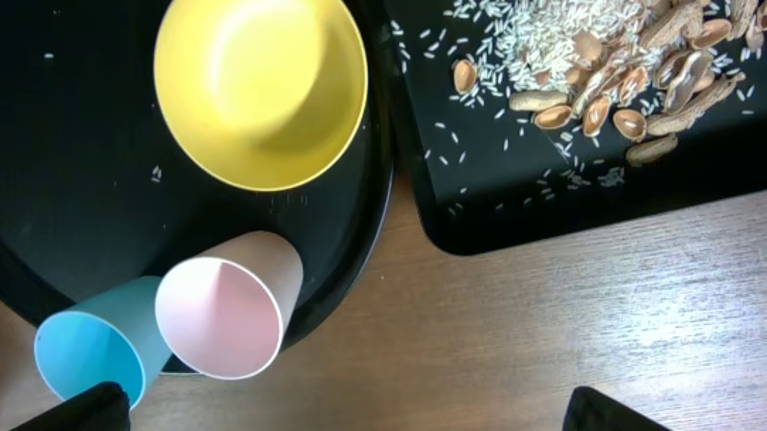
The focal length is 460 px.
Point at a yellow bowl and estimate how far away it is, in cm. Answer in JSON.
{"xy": [258, 60], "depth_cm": 28.4}
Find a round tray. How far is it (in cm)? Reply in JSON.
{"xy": [72, 204], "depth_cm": 34.7}
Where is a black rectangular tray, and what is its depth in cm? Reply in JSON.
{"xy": [736, 157], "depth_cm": 26.0}
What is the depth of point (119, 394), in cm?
9.2
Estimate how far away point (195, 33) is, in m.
0.273
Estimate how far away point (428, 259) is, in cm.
31.7
